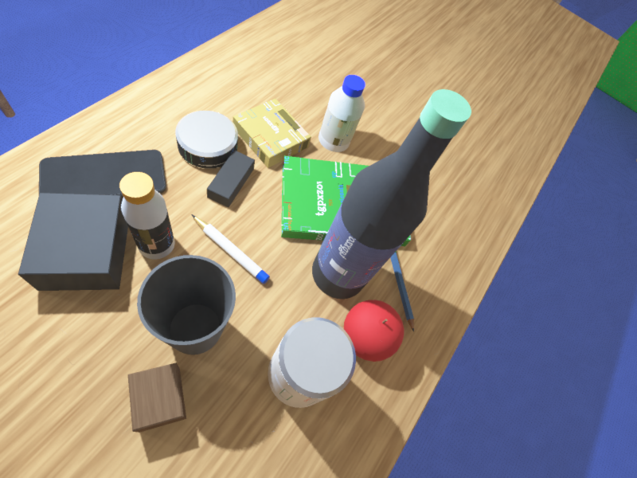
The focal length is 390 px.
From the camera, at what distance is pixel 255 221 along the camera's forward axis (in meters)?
0.537

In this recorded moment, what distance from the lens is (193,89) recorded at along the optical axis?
623 millimetres

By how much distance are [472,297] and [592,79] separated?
0.693 meters

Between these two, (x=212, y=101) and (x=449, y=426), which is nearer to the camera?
(x=212, y=101)

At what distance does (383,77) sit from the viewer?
2.415 ft

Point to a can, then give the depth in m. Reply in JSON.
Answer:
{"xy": [311, 362], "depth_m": 0.357}

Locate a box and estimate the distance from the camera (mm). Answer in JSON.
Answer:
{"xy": [271, 132], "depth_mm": 583}

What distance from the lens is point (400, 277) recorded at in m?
0.533

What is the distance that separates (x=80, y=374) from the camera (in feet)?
1.344

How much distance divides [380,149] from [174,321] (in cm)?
41.5

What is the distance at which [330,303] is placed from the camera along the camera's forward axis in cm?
50.5

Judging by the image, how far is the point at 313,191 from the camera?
55.5 cm

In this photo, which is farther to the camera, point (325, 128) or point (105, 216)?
point (325, 128)

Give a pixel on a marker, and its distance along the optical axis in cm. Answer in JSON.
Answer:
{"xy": [233, 251], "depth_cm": 49.6}

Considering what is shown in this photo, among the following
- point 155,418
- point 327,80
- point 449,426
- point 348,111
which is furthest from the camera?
point 449,426

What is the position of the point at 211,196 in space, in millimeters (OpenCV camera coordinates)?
(-146, -58, 530)

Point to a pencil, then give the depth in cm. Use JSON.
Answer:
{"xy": [402, 291], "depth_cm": 52.4}

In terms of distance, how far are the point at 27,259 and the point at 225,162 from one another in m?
0.257

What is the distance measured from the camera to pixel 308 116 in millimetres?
649

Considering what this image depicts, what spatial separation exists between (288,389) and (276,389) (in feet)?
0.172

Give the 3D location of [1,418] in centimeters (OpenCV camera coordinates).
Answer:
(-30.9, 17.5, 37.8)
